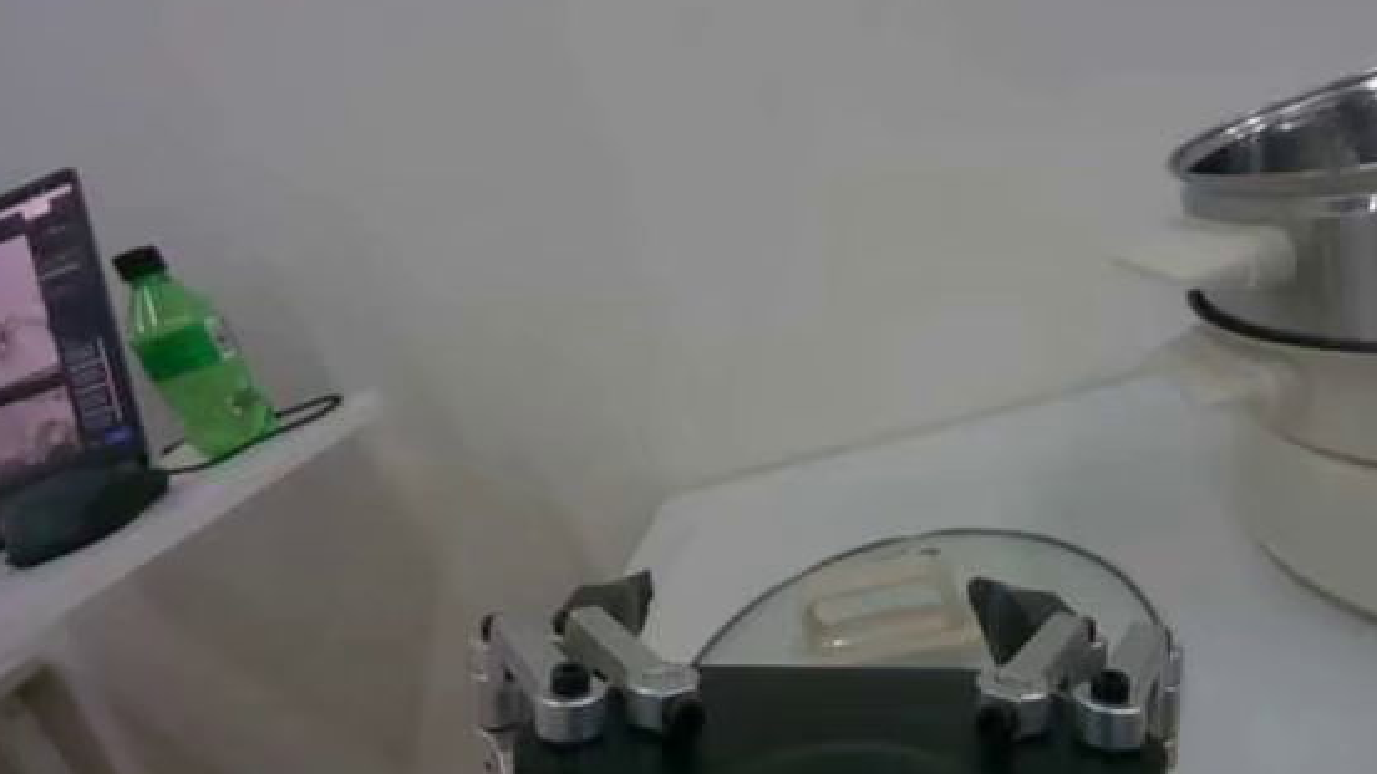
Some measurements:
Is it the green bottle or the cover that's closer to the camera? The cover.
Between the cover at (930, 596) and the screen at (36, 327), what's the distance? (in cm) Round it. Write numbers in words. Seventy-nine centimetres.
How far from the camera would you say the screen is? (in cm) Round it. Write numbers in words. Seventy centimetres.
Give the true size of the green bottle along its longest axis. (in cm) Round it. Write numbers in words. Seventeen centimetres.
